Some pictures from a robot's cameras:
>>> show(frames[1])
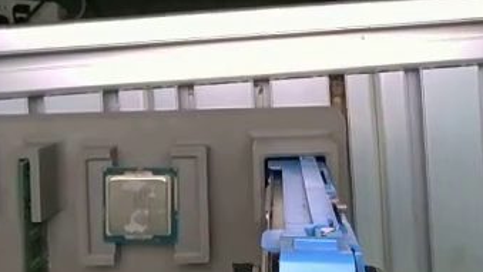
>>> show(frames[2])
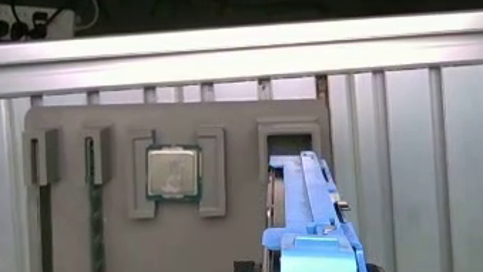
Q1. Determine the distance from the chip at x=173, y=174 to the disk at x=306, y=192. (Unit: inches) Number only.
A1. 8.1

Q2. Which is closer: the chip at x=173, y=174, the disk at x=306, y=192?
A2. disk

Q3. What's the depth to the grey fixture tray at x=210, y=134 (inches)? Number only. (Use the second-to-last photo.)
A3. 11.5

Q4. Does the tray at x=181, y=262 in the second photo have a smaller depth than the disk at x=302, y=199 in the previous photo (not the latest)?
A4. no

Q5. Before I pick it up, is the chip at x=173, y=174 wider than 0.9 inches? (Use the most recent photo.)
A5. yes

